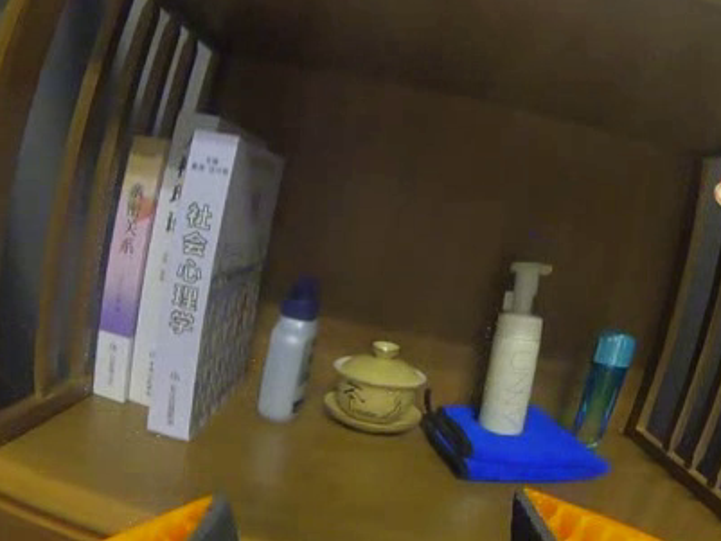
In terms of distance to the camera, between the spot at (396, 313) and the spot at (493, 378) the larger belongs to the spot at (396, 313).
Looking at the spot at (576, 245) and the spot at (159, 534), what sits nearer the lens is the spot at (159, 534).
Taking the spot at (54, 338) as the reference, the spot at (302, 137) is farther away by 0.203 meters.
